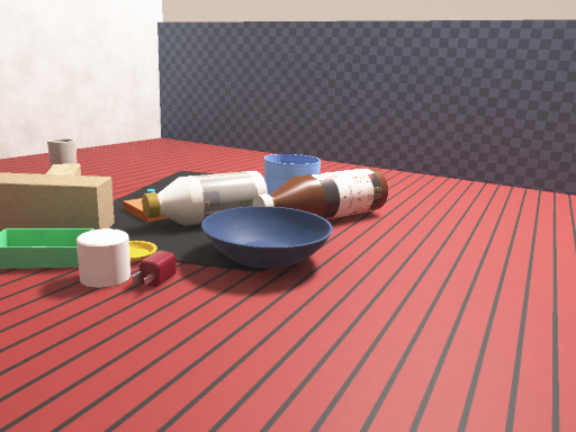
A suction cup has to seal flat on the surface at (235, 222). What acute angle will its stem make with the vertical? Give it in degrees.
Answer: 54
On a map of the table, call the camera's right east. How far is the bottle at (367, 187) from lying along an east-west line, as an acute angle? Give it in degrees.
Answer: 37
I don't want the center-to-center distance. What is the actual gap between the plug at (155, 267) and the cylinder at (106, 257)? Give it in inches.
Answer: 0.5
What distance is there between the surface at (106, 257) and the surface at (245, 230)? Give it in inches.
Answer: 7.0
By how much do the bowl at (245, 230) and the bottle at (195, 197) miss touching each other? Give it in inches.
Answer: 1.6
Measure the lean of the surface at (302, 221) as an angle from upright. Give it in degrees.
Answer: 32
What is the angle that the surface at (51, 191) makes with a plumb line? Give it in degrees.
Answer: 1
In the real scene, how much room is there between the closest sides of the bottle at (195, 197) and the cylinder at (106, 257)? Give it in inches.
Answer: 4.1
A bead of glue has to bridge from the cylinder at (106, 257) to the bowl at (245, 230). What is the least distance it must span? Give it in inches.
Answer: 2.9
